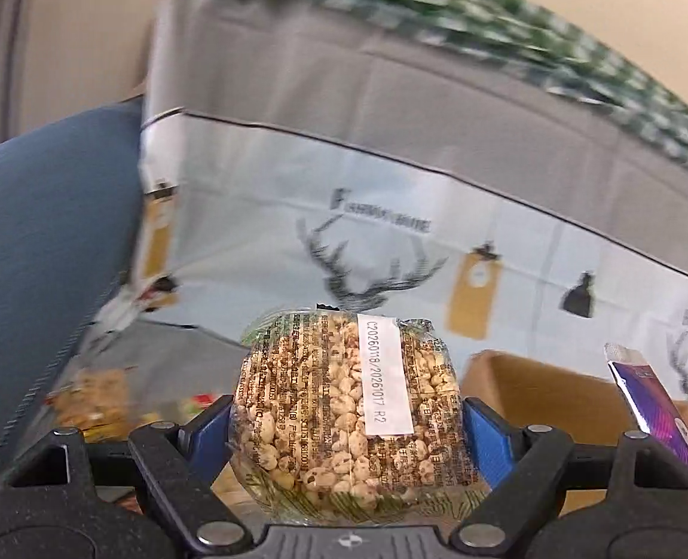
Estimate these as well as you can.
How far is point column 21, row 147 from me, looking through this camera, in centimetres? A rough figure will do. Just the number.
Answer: 33
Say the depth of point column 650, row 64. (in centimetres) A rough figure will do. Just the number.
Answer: 62
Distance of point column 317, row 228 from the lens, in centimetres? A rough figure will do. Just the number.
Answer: 55
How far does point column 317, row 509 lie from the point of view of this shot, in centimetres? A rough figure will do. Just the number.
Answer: 11
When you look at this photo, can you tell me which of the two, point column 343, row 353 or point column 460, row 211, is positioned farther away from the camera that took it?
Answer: point column 460, row 211
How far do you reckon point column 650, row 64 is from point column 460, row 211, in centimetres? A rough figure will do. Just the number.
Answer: 54
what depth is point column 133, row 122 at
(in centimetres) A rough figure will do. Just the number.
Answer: 48
